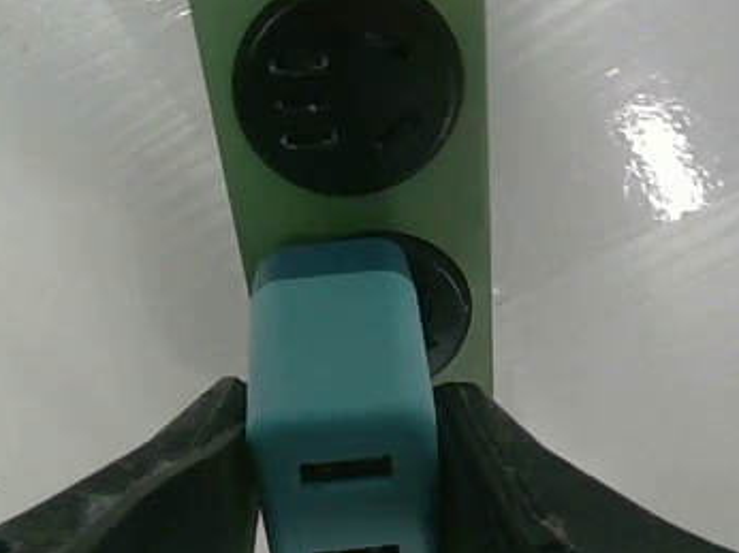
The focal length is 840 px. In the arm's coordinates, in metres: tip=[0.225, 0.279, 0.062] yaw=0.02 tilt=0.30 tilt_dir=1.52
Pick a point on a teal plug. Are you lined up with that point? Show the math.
Teal plug: pixel (340, 417)
Going straight down, the gripper lands at: (345, 386)
Error right in the picture ≈ -0.002 m
Error up in the picture ≈ 0.017 m (measured in the arm's xy plane; from this camera angle, the point appears below the landing spot)
Picture right, in the arm's axes = (cos(yaw), sin(yaw)) = (cos(0.02), sin(0.02)) = (1.000, 0.020)
Picture up, in the arm's axes = (-sin(yaw), cos(yaw)) = (-0.020, 1.000)
Move = error right × picture right + error up × picture up = -0.002 × (1.000, 0.020) + 0.017 × (-0.020, 1.000) = (-0.002, 0.017) m
Goal = tip + move = (0.225, 0.279) + (-0.002, 0.017) = (0.223, 0.296) m
Length of the move = √((-0.002)² + 0.017²) = 0.017 m
Lined up (within 0.02 m)? 0.017 < 0.02, so yes
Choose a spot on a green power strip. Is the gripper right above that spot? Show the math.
Green power strip: pixel (334, 33)
Going straight down, the gripper lands at: (345, 386)
Error right in the picture ≈ -0.002 m
Error up in the picture ≈ 0.059 m
Picture right, in the arm's axes = (cos(yaw), sin(yaw)) = (cos(0.02), sin(0.02)) = (1.000, 0.020)
Picture up, in the arm's axes = (-sin(yaw), cos(yaw)) = (-0.020, 1.000)
Move = error right × picture right + error up × picture up = -0.002 × (1.000, 0.020) + 0.059 × (-0.020, 1.000) = (-0.003, 0.059) m
Goal = tip + move = (0.225, 0.279) + (-0.003, 0.059) = (0.222, 0.338) m
Length of the move = √((-0.003)² + 0.059²) = 0.059 m
Lined up (within 0.02 m)? 0.059 ≥ 0.02, so no
